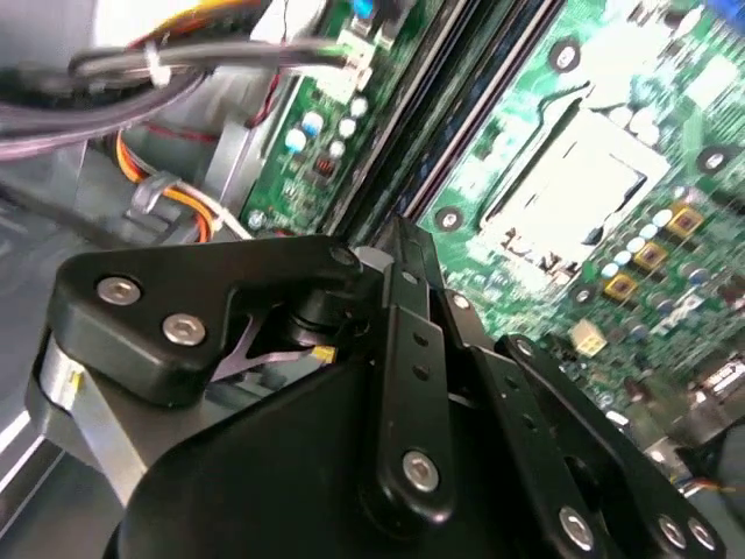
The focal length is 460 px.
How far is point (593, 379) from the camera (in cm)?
24.3
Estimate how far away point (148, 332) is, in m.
0.068
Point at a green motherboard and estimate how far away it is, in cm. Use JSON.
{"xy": [304, 175], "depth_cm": 19.3}
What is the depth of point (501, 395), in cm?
8.7
